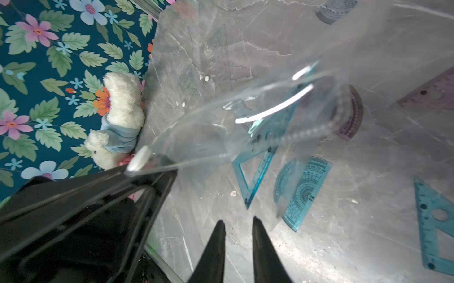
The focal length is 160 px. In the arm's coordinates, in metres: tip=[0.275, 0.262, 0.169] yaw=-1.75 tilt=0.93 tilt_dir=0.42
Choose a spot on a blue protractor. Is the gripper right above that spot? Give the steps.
Blue protractor: pixel (303, 193)
Going straight down, the gripper lands at: (305, 203)
Error right in the picture ~ 0.000 m
Error up in the picture ~ 0.012 m
Picture right, in the arm's axes = (cos(yaw), sin(yaw)) = (cos(-1.75), sin(-1.75)) = (-0.178, -0.984)
Picture up, in the arm's axes = (-sin(yaw), cos(yaw)) = (0.984, -0.178)
Move = error right * picture right + error up * picture up = 0.000 * (-0.178, -0.984) + 0.012 * (0.984, -0.178) = (0.012, -0.002) m
Goal = tip + move = (0.275, 0.262) + (0.012, -0.002) = (0.287, 0.260) m
Length of the move = sqrt(0.012**2 + (-0.002)**2) = 0.012 m
Lined up (within 0.02 m)? 0.012 < 0.02, so yes
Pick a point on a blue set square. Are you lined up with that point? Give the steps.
Blue set square: pixel (263, 172)
Going straight down, the gripper lands at: (305, 203)
Error right in the picture ~ -0.055 m
Error up in the picture ~ 0.041 m
Picture right, in the arm's axes = (cos(yaw), sin(yaw)) = (cos(-1.75), sin(-1.75)) = (-0.178, -0.984)
Picture up, in the arm's axes = (-sin(yaw), cos(yaw)) = (0.984, -0.178)
Move = error right * picture right + error up * picture up = -0.055 * (-0.178, -0.984) + 0.041 * (0.984, -0.178) = (0.050, 0.047) m
Goal = tip + move = (0.275, 0.262) + (0.050, 0.047) = (0.325, 0.309) m
Length of the move = sqrt(0.050**2 + 0.047**2) = 0.069 m
Lined up (within 0.02 m)? 0.069 >= 0.02, so no
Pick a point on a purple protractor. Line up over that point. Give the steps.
Purple protractor: pixel (351, 118)
Going straight down, the gripper lands at: (305, 203)
Error right in the picture ~ 0.066 m
Error up in the picture ~ 0.100 m
Picture right, in the arm's axes = (cos(yaw), sin(yaw)) = (cos(-1.75), sin(-1.75)) = (-0.178, -0.984)
Picture up, in the arm's axes = (-sin(yaw), cos(yaw)) = (0.984, -0.178)
Move = error right * picture right + error up * picture up = 0.066 * (-0.178, -0.984) + 0.100 * (0.984, -0.178) = (0.087, -0.083) m
Goal = tip + move = (0.275, 0.262) + (0.087, -0.083) = (0.362, 0.179) m
Length of the move = sqrt(0.087**2 + (-0.083)**2) = 0.120 m
Already lined up (within 0.02 m)? 0.120 >= 0.02, so no
